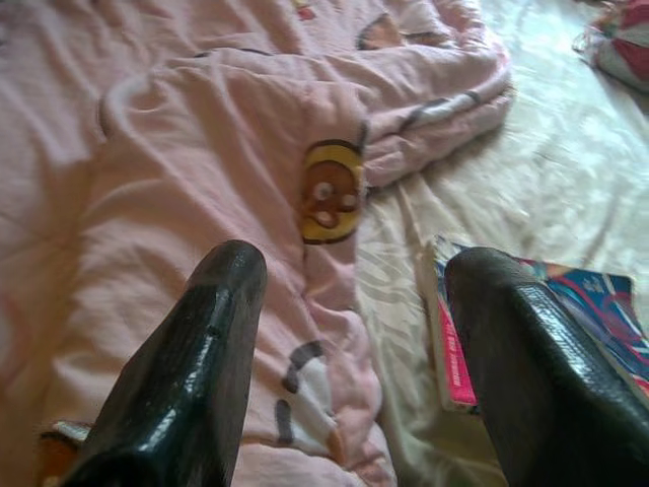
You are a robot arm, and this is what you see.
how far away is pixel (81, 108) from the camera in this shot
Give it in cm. About 35.5 cm from the camera.
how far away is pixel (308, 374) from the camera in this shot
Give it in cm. About 24.1 cm from the camera.
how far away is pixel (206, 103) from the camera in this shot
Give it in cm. About 28.7 cm from the camera.
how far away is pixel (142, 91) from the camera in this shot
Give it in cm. About 28.9 cm from the camera.
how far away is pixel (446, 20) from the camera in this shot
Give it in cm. About 69.8 cm from the camera.
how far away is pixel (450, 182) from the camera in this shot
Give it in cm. About 45.9 cm from the camera.
